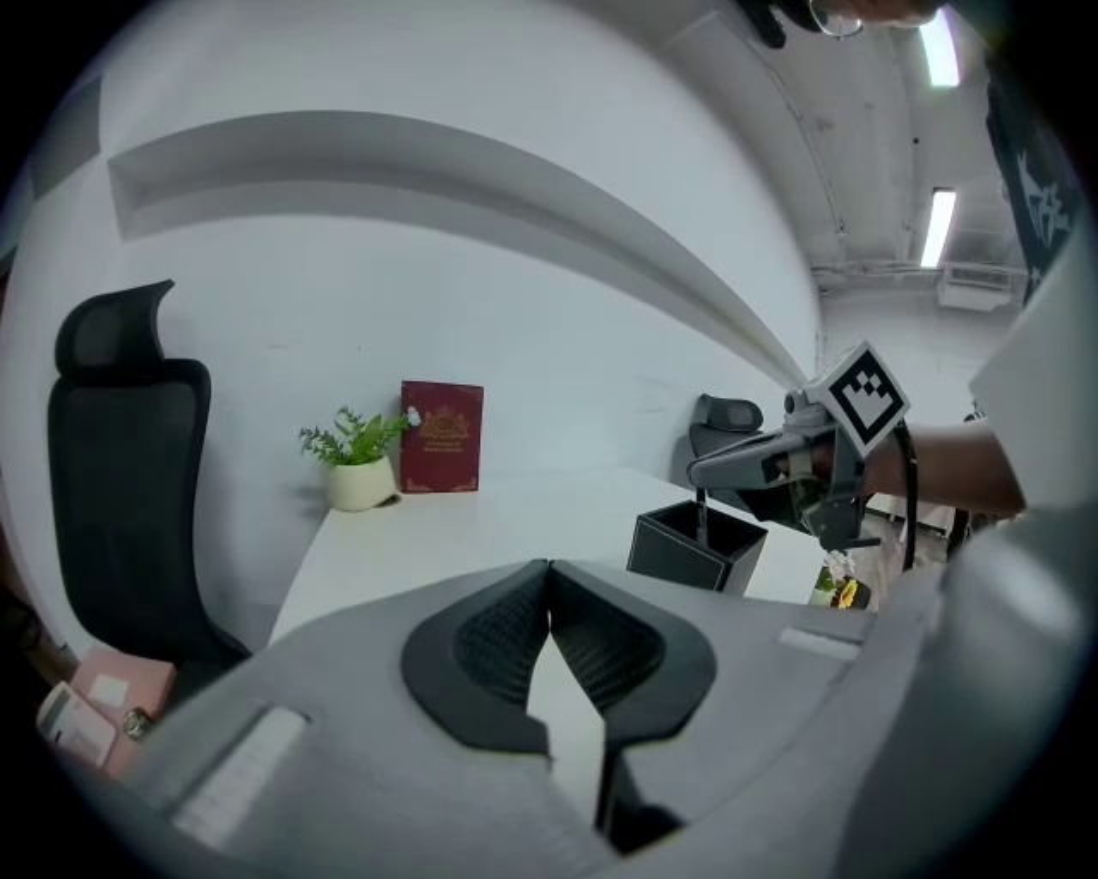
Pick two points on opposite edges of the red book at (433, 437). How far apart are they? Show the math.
True size ≈ 15.2 cm
Edges: (402, 437), (480, 439)
Size in the image = √((480 - 402)² + (439 - 437)²) = 78 px
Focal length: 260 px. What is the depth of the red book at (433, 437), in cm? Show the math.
Depth = focal length · true size / size in the image = 260 · 15.2 / 78 = 50.7 cm
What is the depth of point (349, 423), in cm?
39.2
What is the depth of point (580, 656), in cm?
8.2
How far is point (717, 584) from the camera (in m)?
0.145
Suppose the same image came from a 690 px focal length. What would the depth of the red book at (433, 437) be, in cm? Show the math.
Depth = focal length · true size / size in the image = 690 · 15.2 / 78 = 134.5 cm
